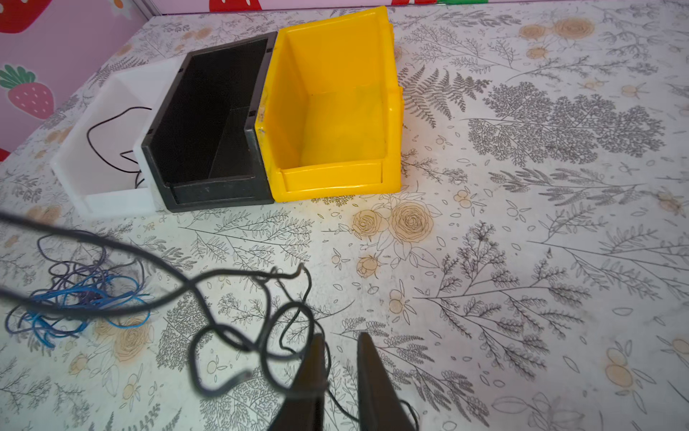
Along the camera's viewing axis, the yellow bin at pixel (328, 119) is 30 centimetres out.
In reality, the yellow bin at pixel (328, 119) is 12 centimetres wide.
Looking through the camera, the black plastic bin at pixel (199, 146) is about 29 centimetres away.
